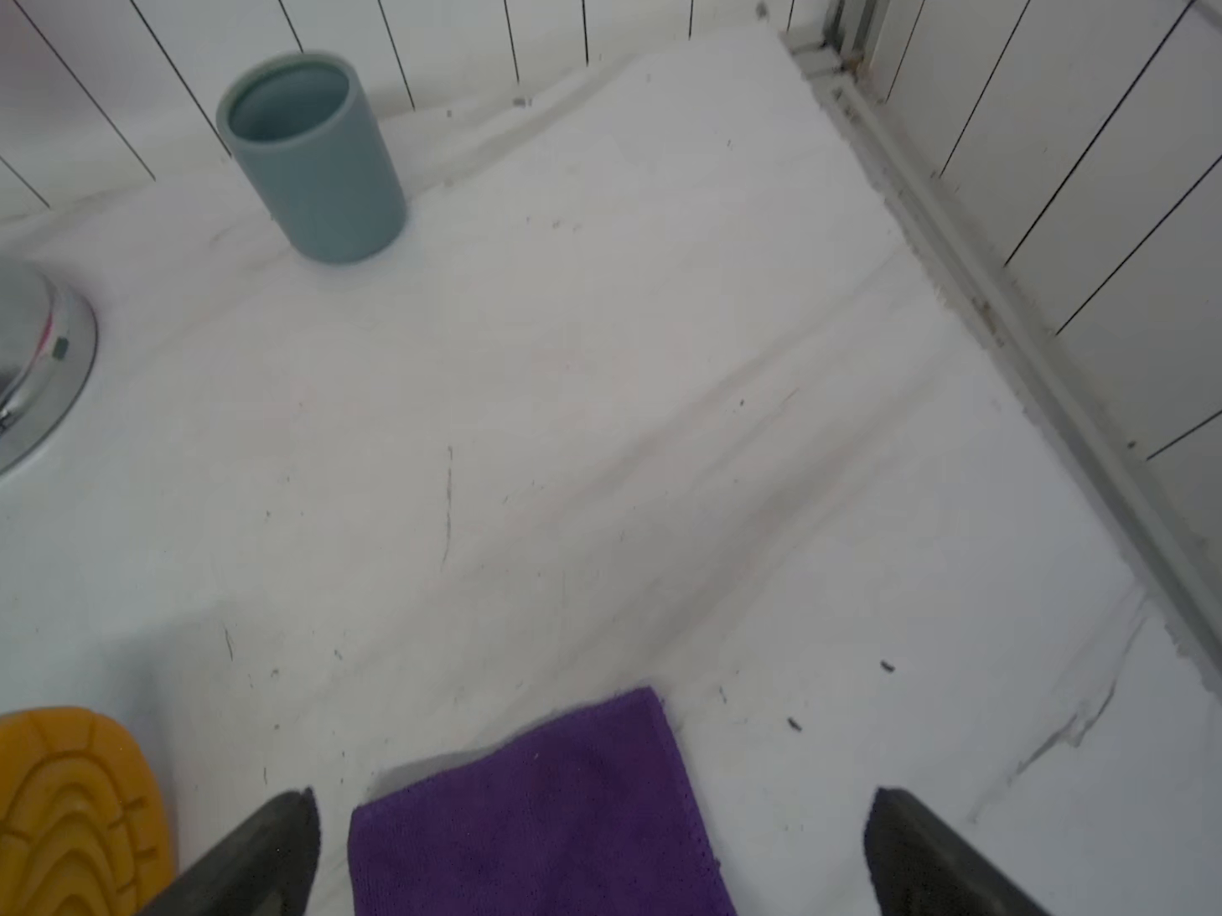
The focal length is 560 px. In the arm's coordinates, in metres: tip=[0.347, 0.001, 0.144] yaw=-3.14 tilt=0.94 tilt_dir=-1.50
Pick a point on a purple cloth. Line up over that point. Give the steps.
Purple cloth: pixel (546, 869)
Where the gripper would land: (623, 817)
Offset right in the picture ≈ -0.027 m
Offset up in the picture ≈ -0.016 m
Picture right, in the arm's axes = (cos(yaw), sin(yaw)) = (cos(-3.14), sin(-3.14)) = (-1.000, -0.002)
Picture up, in the arm's axes = (-sin(yaw), cos(yaw)) = (0.002, -1.000)
Move = offset right × picture right + offset up × picture up = -0.027 × (-1.000, -0.002) + (-0.016) × (0.002, -1.000) = (0.027, 0.016) m
Goal = tip + move = (0.347, 0.001) + (0.027, 0.016) = (0.374, 0.017) m
Distance to move = √(0.027² + 0.016²) = 0.031 m
Lined up before moving (within 0.02 m)? 0.031 ≥ 0.02, so no
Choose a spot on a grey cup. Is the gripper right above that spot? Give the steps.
Grey cup: pixel (312, 155)
Where the gripper would land: (623, 817)
Offset right in the picture ≈ -0.150 m
Offset up in the picture ≈ 0.274 m
Picture right, in the arm's axes = (cos(yaw), sin(yaw)) = (cos(-3.14), sin(-3.14)) = (-1.000, -0.002)
Picture up, in the arm's axes = (-sin(yaw), cos(yaw)) = (0.002, -1.000)
Move = offset right × picture right + offset up × picture up = -0.150 × (-1.000, -0.002) + 0.274 × (0.002, -1.000) = (0.151, -0.274) m
Goal = tip + move = (0.347, 0.001) + (0.151, -0.274) = (0.498, -0.273) m
Distance to move = √(0.151² + (-0.274)²) = 0.313 m
Lined up (within 0.02 m)? 0.313 ≥ 0.02, so no
